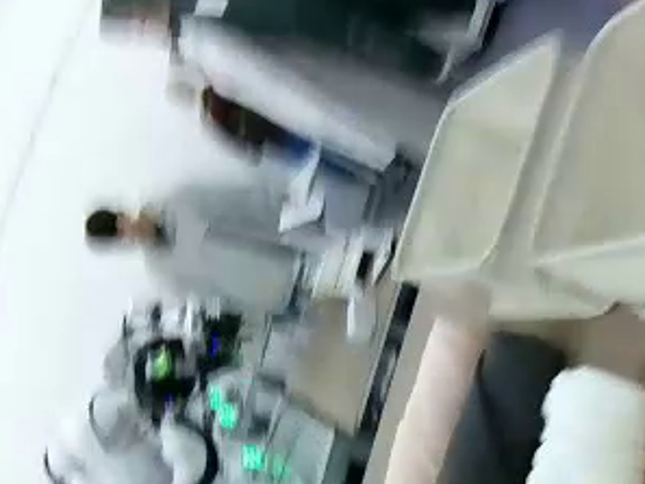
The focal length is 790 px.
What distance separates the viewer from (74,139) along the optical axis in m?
5.325

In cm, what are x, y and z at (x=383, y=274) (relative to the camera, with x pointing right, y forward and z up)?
(17.0, 221.2, -9.1)

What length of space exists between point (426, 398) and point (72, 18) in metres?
5.242

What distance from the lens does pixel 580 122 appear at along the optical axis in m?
0.628

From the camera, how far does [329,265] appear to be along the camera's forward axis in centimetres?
274.7

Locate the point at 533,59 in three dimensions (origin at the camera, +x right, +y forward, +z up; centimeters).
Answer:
(19.5, 72.4, 17.9)

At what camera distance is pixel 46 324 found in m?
5.094

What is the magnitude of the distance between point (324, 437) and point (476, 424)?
1534 mm

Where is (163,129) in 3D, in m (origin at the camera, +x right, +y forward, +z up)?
(-1.126, 5.475, 0.806)

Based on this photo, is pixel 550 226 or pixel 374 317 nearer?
pixel 550 226

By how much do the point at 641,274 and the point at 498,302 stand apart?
357mm

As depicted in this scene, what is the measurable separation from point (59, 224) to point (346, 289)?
3.347 m

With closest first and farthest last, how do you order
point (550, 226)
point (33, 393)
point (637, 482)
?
point (637, 482), point (550, 226), point (33, 393)

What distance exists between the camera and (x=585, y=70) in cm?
63.7

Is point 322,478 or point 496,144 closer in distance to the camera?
point 496,144

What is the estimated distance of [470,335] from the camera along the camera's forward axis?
2.917 ft

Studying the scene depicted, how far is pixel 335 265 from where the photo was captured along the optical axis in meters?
2.658

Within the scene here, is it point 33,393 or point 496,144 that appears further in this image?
point 33,393

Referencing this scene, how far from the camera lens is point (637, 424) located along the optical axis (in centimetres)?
52.2

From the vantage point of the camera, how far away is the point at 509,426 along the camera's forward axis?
68.7 centimetres

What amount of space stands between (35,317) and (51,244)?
500 millimetres

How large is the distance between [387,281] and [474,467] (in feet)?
4.685

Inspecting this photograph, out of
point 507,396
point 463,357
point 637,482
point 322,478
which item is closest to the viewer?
point 637,482
